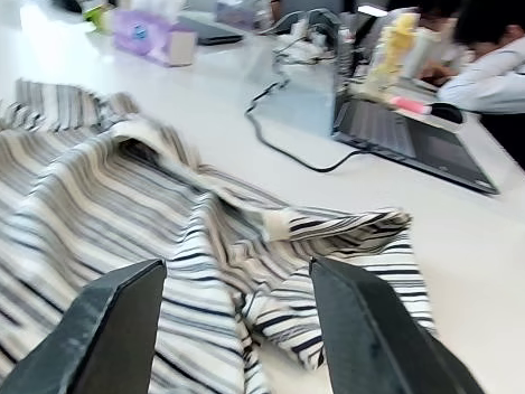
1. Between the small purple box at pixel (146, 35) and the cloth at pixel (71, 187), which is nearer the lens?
the cloth
